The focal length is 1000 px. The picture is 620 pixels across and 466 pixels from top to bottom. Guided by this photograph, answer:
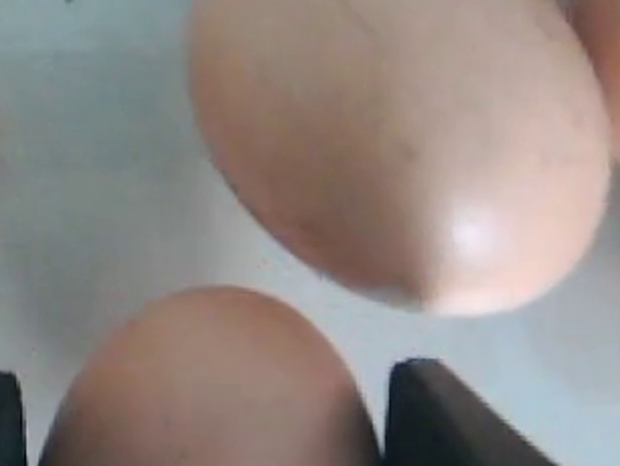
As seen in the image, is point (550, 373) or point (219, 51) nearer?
point (219, 51)

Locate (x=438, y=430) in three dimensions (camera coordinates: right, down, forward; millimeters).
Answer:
(12, 19, 101)

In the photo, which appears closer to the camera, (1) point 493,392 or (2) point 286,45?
(2) point 286,45

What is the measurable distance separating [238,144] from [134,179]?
1.85 inches

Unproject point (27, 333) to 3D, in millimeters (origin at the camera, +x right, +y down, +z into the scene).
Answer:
(-43, 15, 150)

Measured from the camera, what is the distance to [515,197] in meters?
0.102

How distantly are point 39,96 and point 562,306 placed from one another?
88mm

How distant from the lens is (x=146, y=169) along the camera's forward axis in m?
0.150

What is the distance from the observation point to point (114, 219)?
15.0 centimetres

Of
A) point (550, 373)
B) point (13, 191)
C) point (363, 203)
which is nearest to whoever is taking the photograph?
point (363, 203)

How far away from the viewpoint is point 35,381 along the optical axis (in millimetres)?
151

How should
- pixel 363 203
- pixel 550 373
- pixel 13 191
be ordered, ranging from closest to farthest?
pixel 363 203 → pixel 13 191 → pixel 550 373

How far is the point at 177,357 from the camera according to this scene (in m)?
0.110

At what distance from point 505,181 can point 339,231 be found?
17mm

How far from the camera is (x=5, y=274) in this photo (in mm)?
148

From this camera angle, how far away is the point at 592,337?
6.58 inches

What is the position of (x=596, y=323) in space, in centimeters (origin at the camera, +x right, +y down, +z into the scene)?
(4.5, 1.4, 16.7)

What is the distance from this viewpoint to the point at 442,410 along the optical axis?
10.5 cm

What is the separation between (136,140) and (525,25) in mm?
66

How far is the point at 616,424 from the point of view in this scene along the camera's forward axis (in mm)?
170

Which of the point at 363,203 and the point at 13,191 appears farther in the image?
the point at 13,191

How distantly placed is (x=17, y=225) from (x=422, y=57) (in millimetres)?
75

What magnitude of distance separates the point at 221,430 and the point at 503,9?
5.2cm
